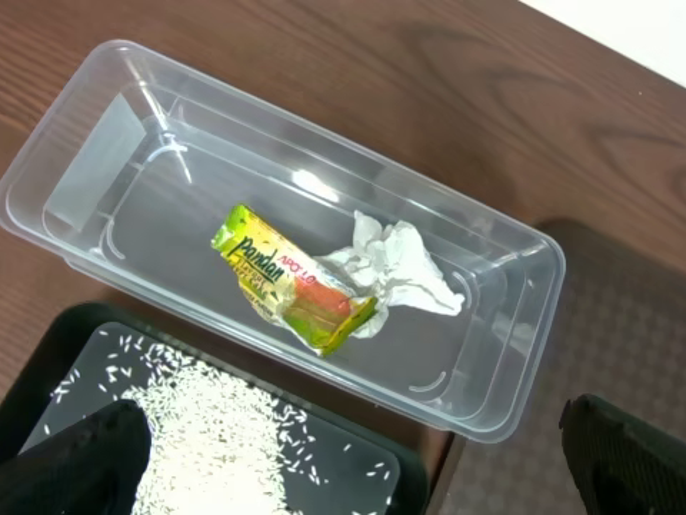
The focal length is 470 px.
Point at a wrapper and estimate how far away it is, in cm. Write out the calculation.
Location: (285, 279)
Opposite edges: (264, 316), (308, 254)
Span in the image = √((308 - 264)² + (316 - 254)²) = 76 px
Actual span ≈ 5.5 cm
Distance from the camera = focal length × actual span / span in the image = 470 × 5.5 / 76 = 34.0 cm
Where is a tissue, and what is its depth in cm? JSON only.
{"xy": [400, 265], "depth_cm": 34.0}
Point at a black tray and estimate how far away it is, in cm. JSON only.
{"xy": [65, 356], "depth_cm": 32.5}
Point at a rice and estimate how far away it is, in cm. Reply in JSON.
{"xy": [220, 444], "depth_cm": 33.0}
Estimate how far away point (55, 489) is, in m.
0.067
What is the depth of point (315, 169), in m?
0.343
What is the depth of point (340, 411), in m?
0.349
